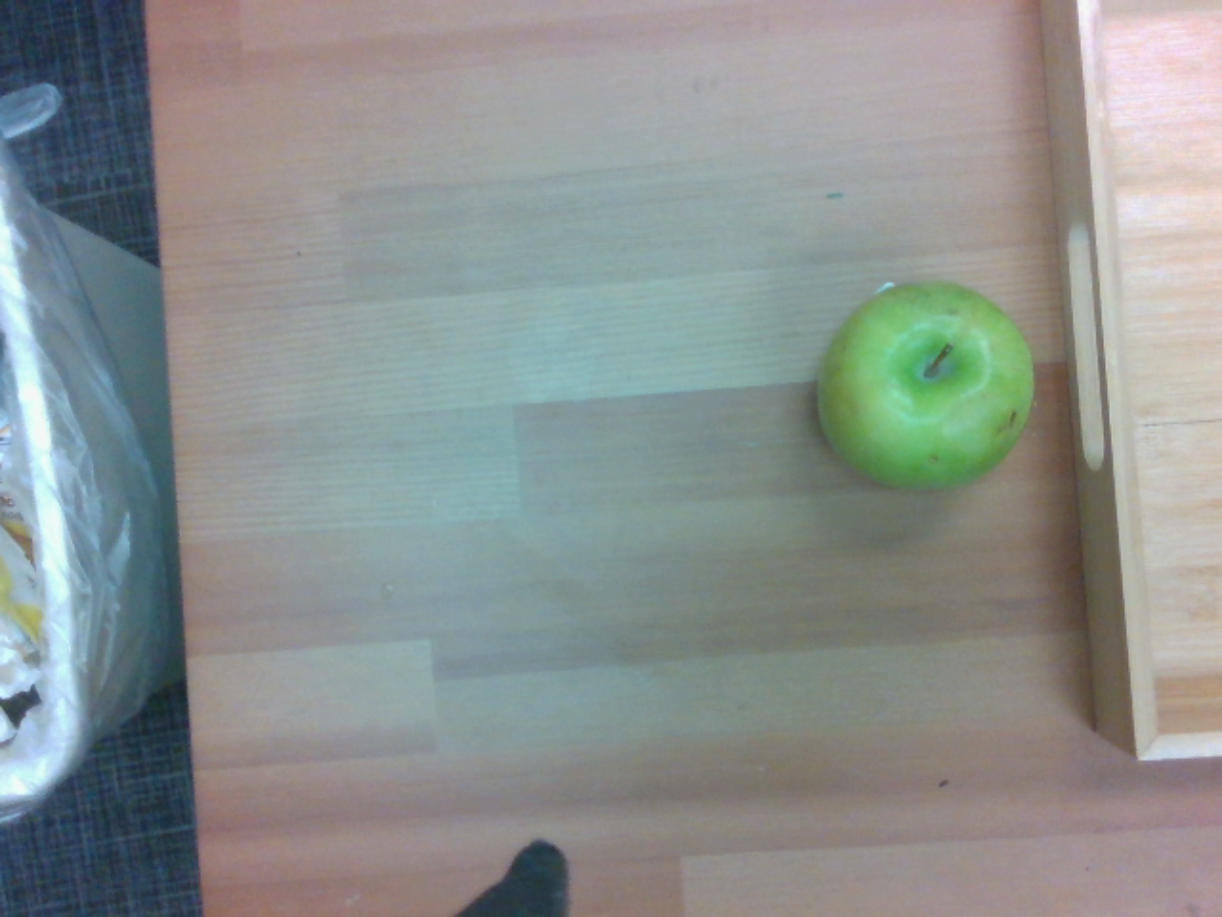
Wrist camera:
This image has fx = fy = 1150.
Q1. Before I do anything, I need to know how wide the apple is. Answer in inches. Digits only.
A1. 2.5

